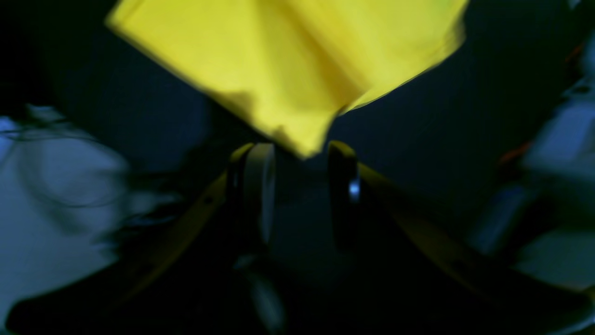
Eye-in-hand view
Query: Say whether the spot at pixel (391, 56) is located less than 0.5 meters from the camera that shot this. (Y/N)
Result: Y
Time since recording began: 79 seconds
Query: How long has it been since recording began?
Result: 79 seconds
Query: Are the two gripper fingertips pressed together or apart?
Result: Apart
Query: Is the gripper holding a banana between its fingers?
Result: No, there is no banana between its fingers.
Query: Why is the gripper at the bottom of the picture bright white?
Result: It isn't white; the gripper is black.
